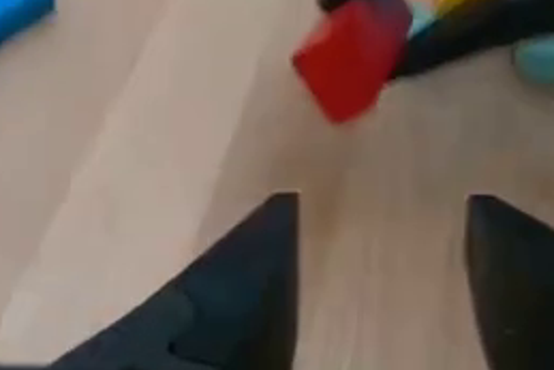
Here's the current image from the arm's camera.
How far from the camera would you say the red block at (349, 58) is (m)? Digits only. 0.205
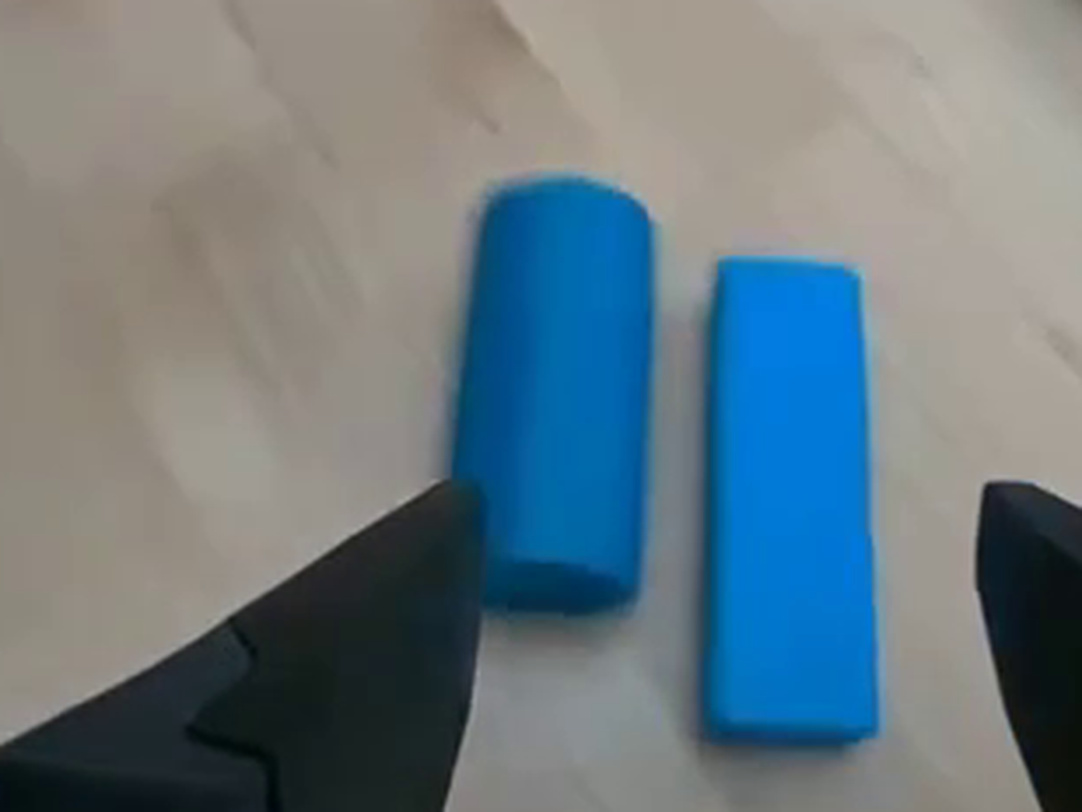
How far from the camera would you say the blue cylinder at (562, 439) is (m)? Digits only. 0.159
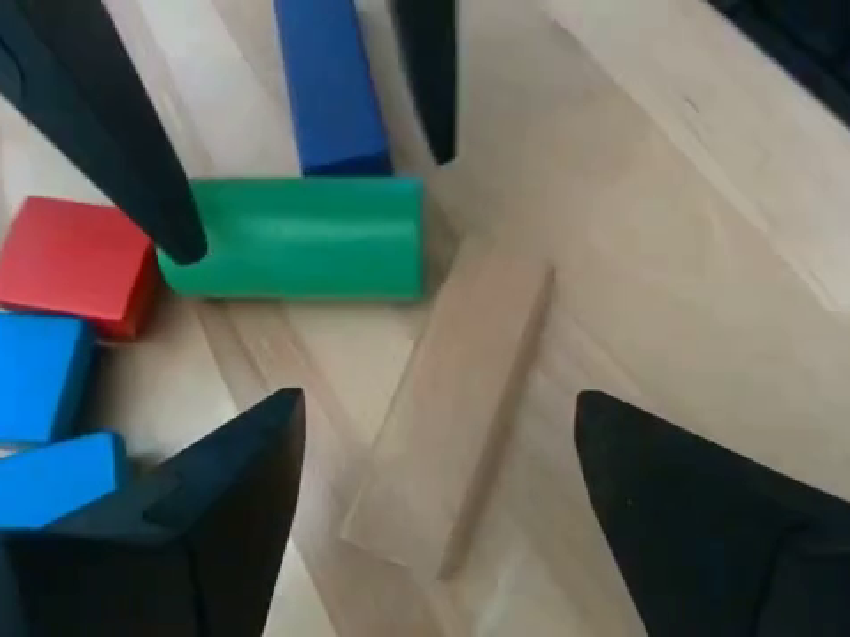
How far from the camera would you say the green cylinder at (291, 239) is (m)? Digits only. 0.131
